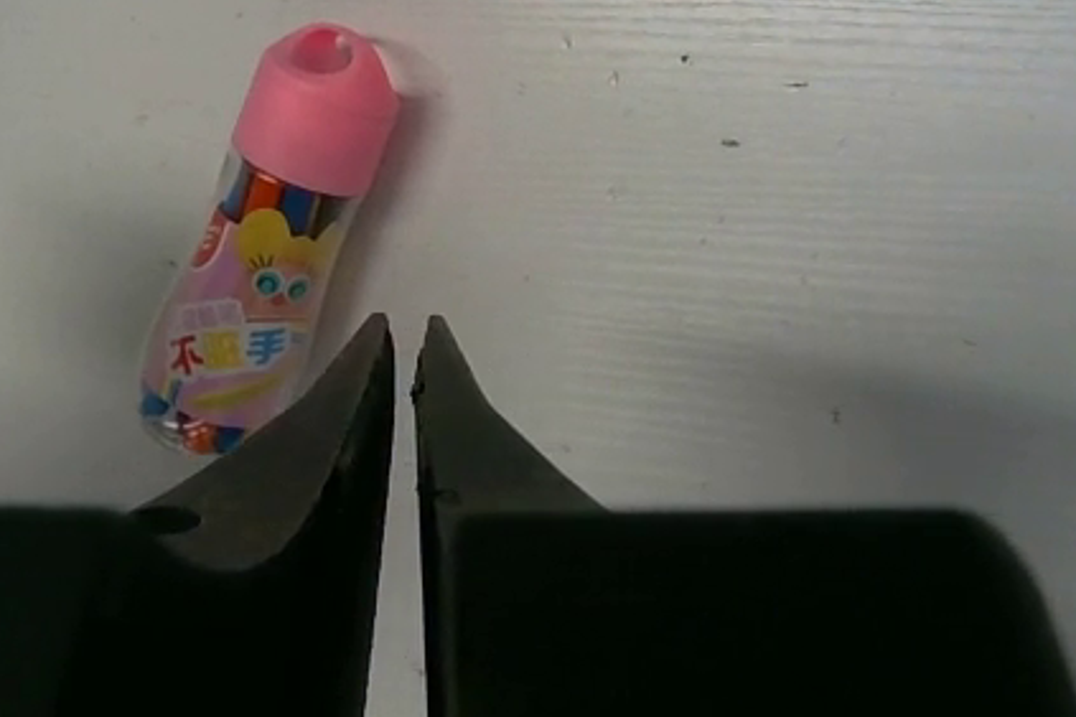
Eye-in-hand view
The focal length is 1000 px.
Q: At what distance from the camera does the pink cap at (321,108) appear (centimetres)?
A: 27
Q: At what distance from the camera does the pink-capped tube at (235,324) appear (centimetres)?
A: 29
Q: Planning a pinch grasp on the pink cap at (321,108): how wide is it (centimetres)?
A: 4
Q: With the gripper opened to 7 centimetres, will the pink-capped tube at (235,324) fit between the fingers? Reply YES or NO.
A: YES.
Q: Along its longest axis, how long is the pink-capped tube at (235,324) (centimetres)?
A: 13
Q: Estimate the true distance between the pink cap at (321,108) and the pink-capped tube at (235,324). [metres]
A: 0.07
